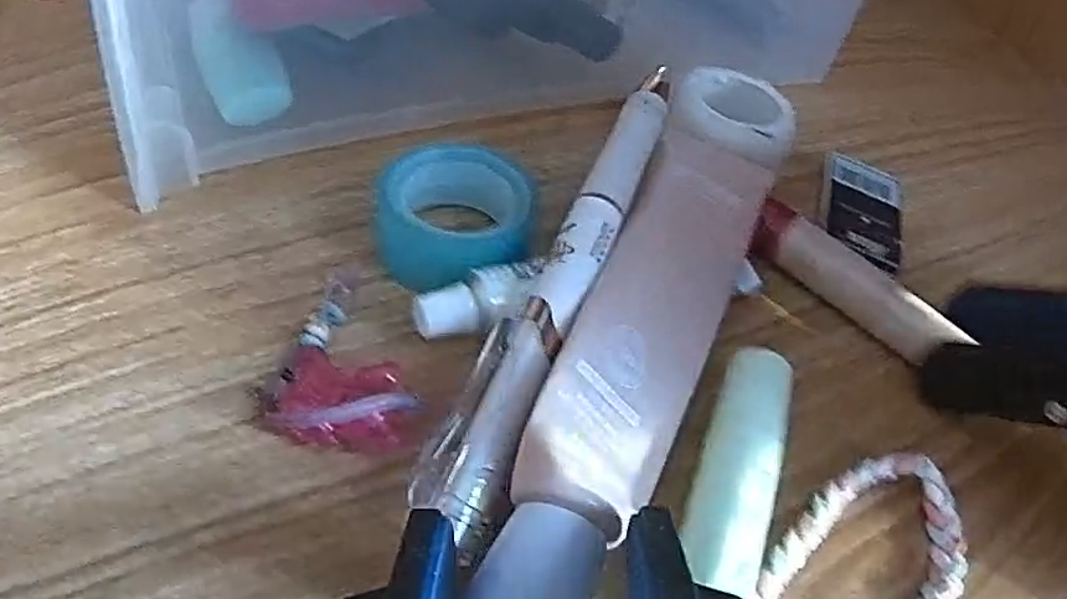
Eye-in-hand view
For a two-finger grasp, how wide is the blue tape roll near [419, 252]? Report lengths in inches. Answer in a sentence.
Side to side, the width of the blue tape roll near [419, 252] is about 1.5 inches.

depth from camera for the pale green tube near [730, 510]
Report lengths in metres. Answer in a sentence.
The pale green tube near [730, 510] is at a depth of 0.138 metres.

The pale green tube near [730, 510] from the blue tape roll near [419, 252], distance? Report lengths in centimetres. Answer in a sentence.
The estimated distance from the blue tape roll near [419, 252] to the pale green tube near [730, 510] is 8.7 centimetres.

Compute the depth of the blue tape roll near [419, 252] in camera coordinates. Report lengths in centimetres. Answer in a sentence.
The estimated depth of the blue tape roll near [419, 252] from the camera is 16.9 centimetres.

